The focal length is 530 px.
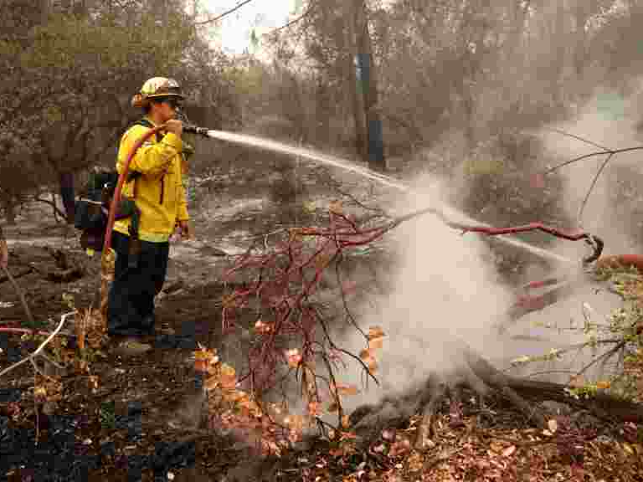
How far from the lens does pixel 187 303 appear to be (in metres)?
5.91

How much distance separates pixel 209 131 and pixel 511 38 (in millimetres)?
8846

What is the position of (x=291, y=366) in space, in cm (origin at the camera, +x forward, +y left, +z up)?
(315, 17, -74)

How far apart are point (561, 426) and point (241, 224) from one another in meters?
8.36

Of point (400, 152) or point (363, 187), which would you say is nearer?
point (363, 187)

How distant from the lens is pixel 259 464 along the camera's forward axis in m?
3.10

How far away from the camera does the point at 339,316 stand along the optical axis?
4.93 meters

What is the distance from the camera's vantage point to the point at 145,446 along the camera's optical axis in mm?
3280

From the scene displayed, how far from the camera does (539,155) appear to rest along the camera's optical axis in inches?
403

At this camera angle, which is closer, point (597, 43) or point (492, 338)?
point (492, 338)

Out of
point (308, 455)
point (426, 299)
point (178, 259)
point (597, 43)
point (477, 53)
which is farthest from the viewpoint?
point (597, 43)

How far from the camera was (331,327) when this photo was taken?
478 cm

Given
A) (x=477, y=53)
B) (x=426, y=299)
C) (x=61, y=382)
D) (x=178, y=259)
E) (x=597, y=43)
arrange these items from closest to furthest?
(x=61, y=382) → (x=426, y=299) → (x=178, y=259) → (x=477, y=53) → (x=597, y=43)

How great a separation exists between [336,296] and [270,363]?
2.03m

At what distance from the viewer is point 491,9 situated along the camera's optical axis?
34.9ft

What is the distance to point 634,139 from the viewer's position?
34.5 ft

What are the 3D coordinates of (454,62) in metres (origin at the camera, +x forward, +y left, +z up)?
(11.12, -2.80, 3.77)

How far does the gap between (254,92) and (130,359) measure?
1541 centimetres

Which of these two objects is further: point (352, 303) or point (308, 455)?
point (352, 303)

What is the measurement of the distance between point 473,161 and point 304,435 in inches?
298

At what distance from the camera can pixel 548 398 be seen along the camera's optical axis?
10.9 ft

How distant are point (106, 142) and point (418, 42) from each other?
23.1 ft

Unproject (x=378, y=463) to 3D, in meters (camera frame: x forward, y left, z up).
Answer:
(2.99, -0.32, -1.25)
